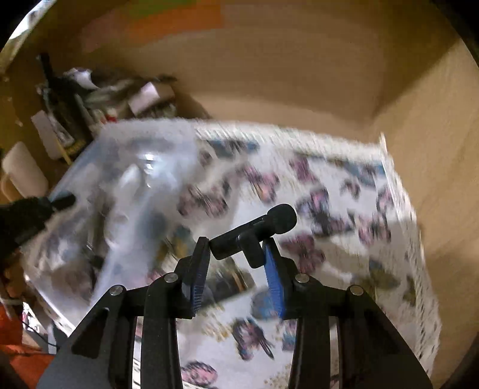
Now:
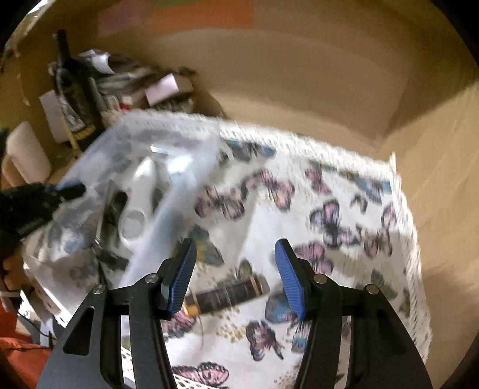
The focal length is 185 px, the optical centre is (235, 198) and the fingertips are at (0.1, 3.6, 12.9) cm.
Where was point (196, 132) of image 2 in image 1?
[179, 135]
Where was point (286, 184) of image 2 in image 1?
[269, 177]
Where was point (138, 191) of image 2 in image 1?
[123, 197]
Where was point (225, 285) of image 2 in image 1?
[208, 282]
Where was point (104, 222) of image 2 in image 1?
[95, 229]
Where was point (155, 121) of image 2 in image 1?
[139, 129]
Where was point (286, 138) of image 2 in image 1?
[268, 131]
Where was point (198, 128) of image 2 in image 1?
[181, 132]
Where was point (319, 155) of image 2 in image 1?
[305, 145]
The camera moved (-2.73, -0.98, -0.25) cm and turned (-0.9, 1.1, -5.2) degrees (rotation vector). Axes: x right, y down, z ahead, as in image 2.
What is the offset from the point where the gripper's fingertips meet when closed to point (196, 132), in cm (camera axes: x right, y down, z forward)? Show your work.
Same point in image 1: (179, 135)
Lens distortion: too large to triangulate
Depth by eye ≈ 31.5 cm
Right of the camera ≈ -6.9 cm
Down from the camera ≈ -12.0 cm
Offset = (right, down, depth) - fingertips = (-6.9, -12.0, 31.5) - (0.1, 3.6, 12.9) = (-7.0, -15.6, 18.6) cm
Between the fingers? no
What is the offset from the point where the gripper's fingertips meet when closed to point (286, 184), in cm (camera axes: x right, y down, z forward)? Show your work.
Same point in image 1: (269, 177)
Lens distortion: small
With the camera's turn undone = (269, 177) rotated by (0.9, -1.1, 5.2) degrees = (267, 177)
Disparity in x = 267 - 286 = -19 px
Pixels from centre = 267 - 235 = 32 px
Depth = (focal length · move right - pixels from centre · move ahead) / disparity = (185 · (-2.73) - 32 · (-0.25)) / (-19) = (-505.05 - (-8)) / (-19) = -497.05 / (-19) = 26.2 cm
Right of the camera ≈ 7.4 cm
Down from the camera ≈ -2.0 cm
Offset = (right, down, depth) - fingertips = (7.4, -2.0, 26.2) - (0.1, 3.6, 12.9) = (7.3, -5.6, 13.3) cm
Between the fingers? no
